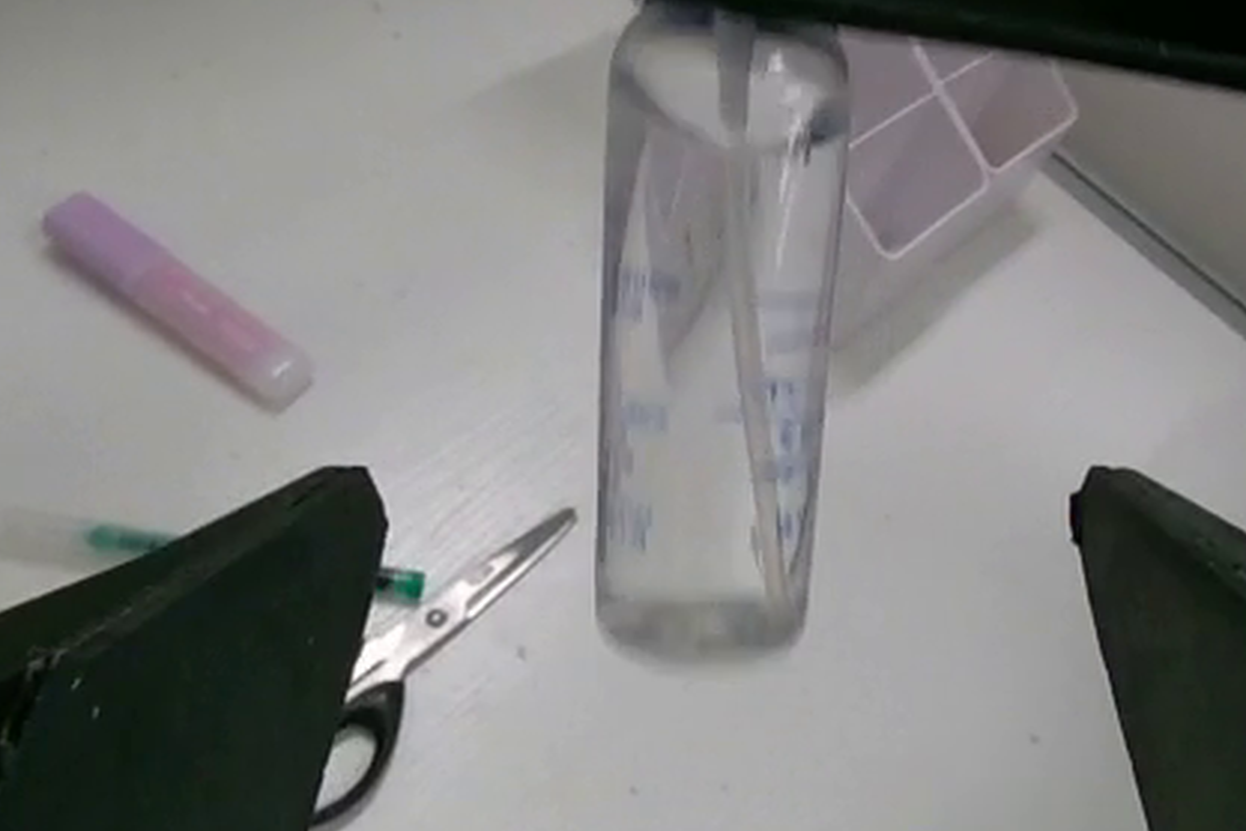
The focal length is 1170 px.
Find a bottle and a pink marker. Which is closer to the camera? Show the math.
Bottle: pixel (727, 109), depth ≈ 14.3 cm
Pink marker: pixel (103, 243), depth ≈ 45.0 cm
Comparison: 14.3 < 45.0
Closer to the camera: bottle
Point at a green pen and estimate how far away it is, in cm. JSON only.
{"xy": [79, 542], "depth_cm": 39.6}
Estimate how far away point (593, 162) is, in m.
0.586
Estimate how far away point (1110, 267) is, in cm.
67.9
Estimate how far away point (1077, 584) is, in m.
0.533
